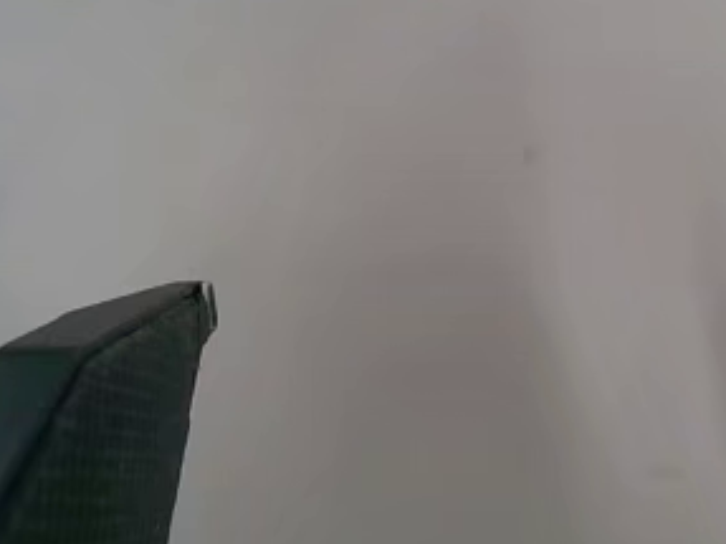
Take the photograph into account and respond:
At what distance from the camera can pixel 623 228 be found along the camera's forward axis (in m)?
0.168

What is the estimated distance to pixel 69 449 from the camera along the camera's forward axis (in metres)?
0.073

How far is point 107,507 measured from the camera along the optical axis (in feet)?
0.256

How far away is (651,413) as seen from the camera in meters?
0.140

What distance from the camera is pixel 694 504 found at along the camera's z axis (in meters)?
0.129

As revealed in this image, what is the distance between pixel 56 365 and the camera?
7.7cm

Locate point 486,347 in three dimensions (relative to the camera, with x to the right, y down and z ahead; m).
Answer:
(0.019, 0.012, 0.152)

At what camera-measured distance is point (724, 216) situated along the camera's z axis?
168mm

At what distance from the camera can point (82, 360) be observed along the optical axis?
0.254 ft

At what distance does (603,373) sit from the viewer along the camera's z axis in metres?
0.147
